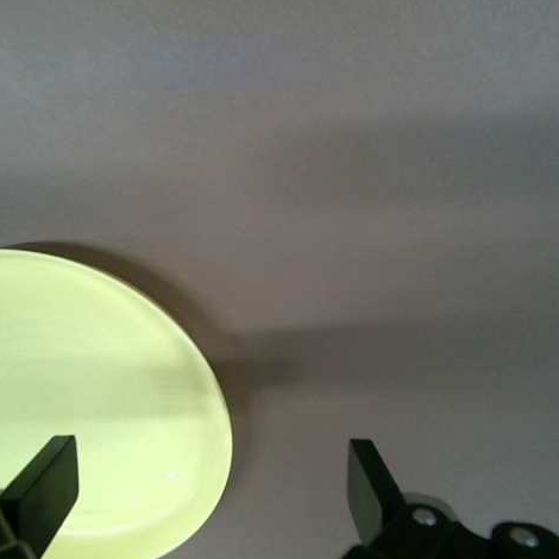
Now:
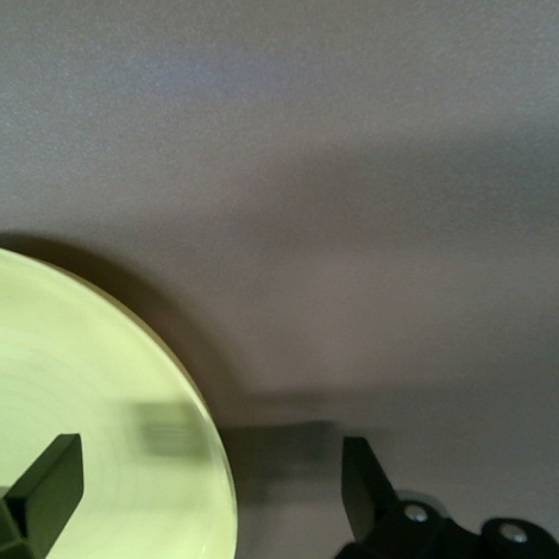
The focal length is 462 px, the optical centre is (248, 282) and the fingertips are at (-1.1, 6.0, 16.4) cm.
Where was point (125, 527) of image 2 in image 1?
[138, 451]
